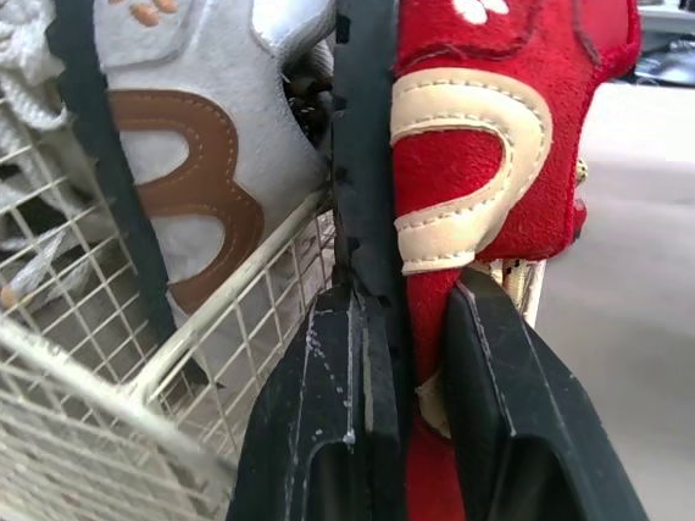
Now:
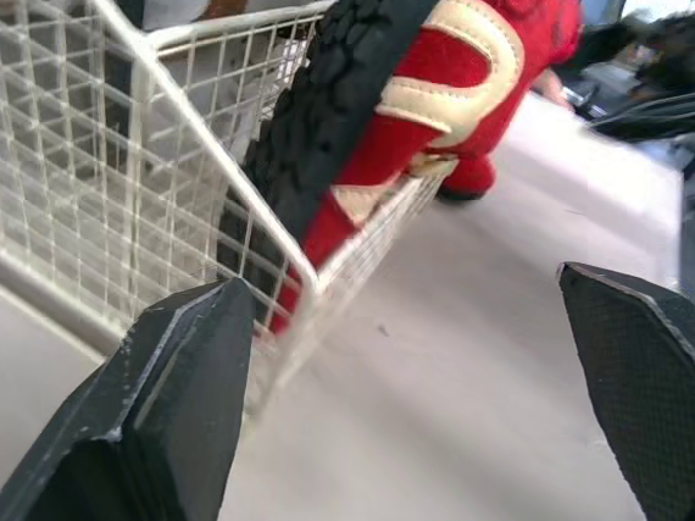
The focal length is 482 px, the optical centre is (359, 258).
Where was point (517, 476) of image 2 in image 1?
out of view
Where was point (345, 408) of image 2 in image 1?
out of view
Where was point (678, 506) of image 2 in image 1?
on the gripper
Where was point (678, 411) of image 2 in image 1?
on the gripper
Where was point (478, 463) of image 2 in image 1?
out of view
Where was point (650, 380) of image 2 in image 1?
on the gripper
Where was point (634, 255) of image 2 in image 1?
out of view
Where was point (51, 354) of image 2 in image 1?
out of view
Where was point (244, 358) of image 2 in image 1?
on the gripper
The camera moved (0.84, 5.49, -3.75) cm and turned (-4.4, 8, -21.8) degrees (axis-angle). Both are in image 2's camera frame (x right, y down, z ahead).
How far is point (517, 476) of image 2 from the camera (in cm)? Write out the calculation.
Match in image 1: out of view, so can't triangulate
Depth ≈ 20.8 cm
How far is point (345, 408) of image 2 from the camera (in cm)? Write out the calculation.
Match in image 1: out of view, so can't triangulate
Depth ≈ 20.7 cm
